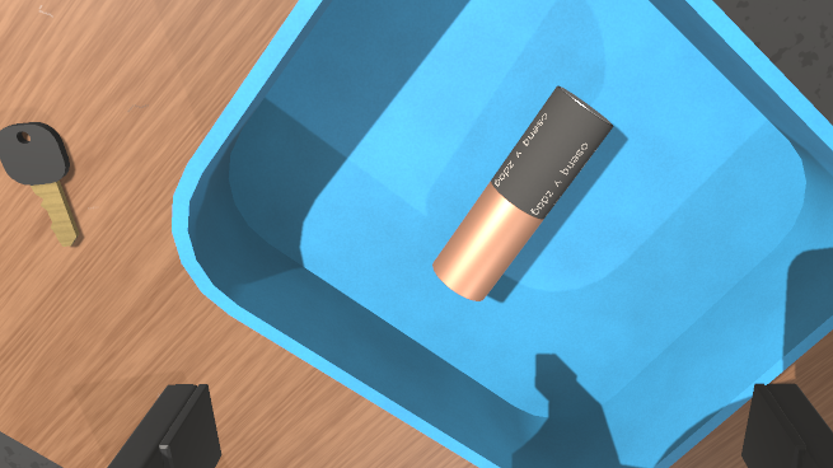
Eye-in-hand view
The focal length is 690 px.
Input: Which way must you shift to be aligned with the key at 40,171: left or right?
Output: Pretty sure it's left.
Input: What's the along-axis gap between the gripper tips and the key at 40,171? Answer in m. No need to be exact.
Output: 0.13 m or so.
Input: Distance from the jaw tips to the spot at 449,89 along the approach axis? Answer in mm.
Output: Around 134 mm to go.
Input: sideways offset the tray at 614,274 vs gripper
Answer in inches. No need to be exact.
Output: 2 in right or so.
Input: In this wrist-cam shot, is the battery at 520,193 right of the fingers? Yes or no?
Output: yes
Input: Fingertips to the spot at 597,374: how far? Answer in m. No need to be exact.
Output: About 0.17 m.
